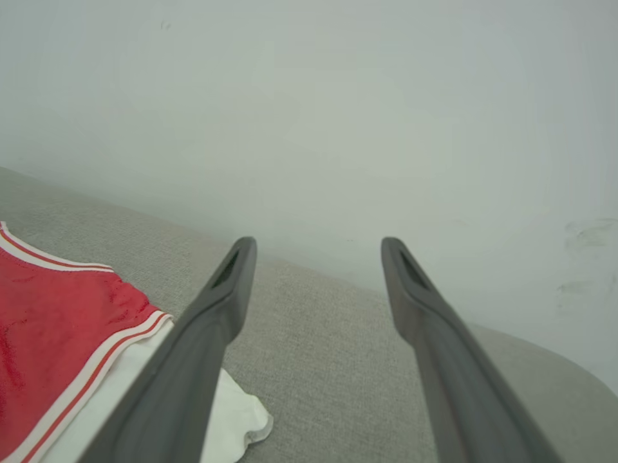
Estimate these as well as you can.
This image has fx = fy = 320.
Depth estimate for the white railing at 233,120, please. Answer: white railing not found
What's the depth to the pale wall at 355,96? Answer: 47 centimetres
